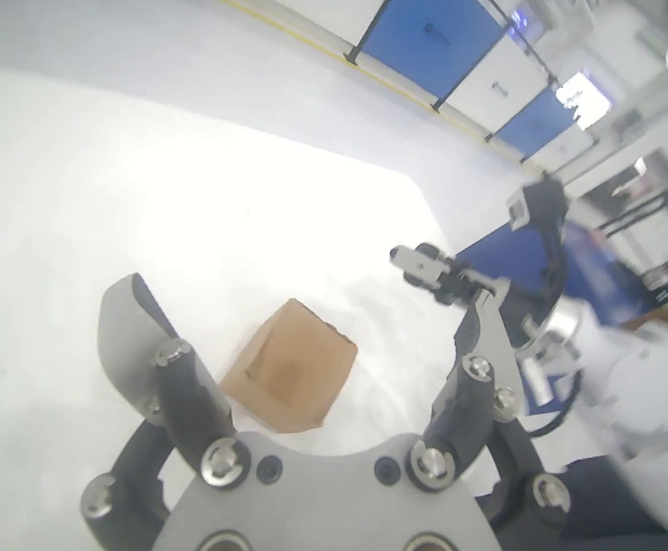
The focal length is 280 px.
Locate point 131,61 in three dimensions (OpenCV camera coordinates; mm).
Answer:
(-1051, -1115, 1344)

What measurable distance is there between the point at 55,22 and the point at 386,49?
2807mm

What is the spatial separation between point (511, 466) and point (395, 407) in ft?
1.02

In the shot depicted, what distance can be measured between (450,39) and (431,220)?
3.37 metres

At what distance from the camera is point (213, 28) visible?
1.87m

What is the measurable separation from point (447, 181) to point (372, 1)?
5.944 ft

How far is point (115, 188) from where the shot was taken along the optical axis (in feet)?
0.99

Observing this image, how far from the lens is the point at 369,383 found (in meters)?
0.35

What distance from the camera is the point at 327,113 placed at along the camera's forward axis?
7.089 feet

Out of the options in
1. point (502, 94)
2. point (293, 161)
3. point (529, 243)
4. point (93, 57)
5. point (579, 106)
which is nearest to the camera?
point (293, 161)

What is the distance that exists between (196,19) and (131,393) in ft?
8.78

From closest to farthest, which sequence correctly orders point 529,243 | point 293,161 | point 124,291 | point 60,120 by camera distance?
point 124,291, point 60,120, point 293,161, point 529,243

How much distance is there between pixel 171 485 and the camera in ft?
0.67

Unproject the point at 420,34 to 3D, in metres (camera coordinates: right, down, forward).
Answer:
(0.891, -2.475, 2.751)

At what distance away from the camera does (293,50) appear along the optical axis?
92.25 inches

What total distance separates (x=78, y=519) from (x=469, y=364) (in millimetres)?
274

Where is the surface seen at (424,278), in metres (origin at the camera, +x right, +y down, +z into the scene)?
(0.084, 0.002, 0.258)

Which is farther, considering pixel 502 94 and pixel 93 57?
pixel 502 94

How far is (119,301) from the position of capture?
0.09m

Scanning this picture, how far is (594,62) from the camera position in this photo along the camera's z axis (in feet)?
11.98

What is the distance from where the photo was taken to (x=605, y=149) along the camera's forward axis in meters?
4.39

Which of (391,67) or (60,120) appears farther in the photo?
(391,67)

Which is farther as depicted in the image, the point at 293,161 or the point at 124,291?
the point at 293,161
